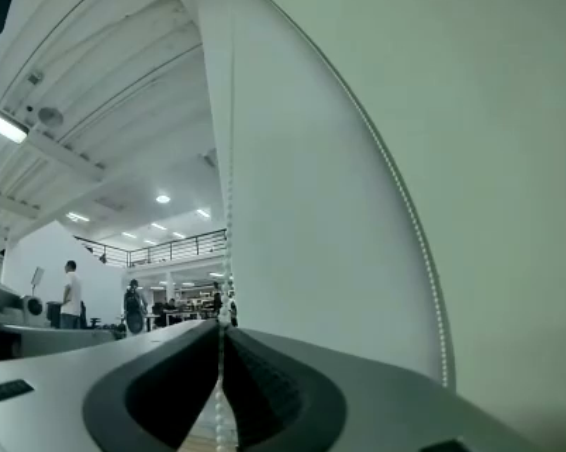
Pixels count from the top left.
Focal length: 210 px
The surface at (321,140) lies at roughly 28 cm from the camera.
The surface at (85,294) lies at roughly 290 cm from the camera.
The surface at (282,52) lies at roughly 34 cm from the camera.
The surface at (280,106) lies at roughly 31 cm from the camera.
